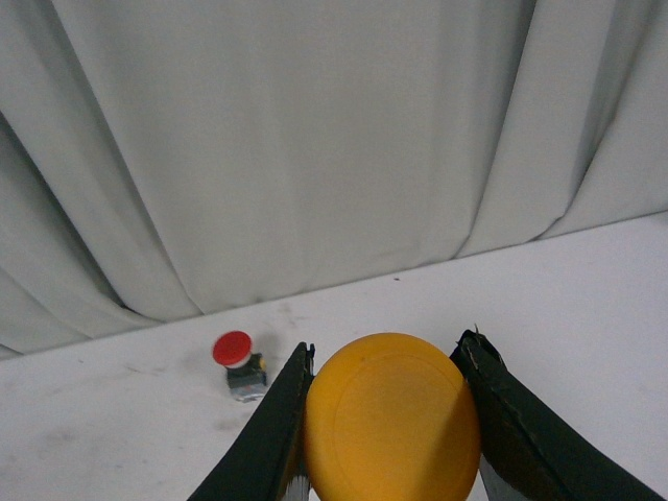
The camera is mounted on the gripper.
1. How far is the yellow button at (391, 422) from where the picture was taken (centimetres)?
roughly 8 centimetres
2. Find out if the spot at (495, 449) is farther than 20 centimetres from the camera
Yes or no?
no
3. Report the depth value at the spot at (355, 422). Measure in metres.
roughly 0.08 metres
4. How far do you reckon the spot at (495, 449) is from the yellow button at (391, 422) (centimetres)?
roughly 2 centimetres
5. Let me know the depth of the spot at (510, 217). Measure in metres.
roughly 0.48 metres
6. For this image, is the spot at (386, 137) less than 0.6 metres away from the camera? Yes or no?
yes
